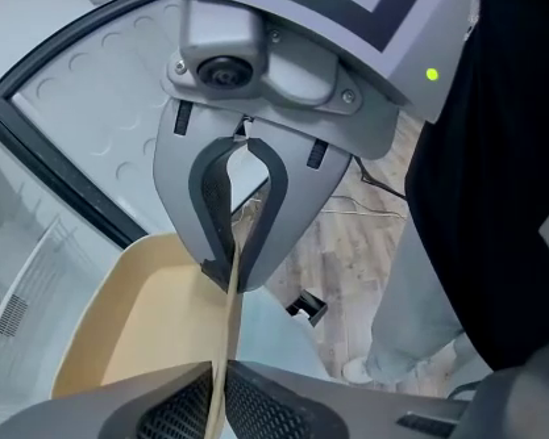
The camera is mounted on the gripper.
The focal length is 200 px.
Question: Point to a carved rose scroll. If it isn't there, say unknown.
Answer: unknown

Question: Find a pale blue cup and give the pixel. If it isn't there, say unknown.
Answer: unknown

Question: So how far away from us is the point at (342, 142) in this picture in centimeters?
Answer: The camera is 11.0 centimetres from the point at (342, 142).

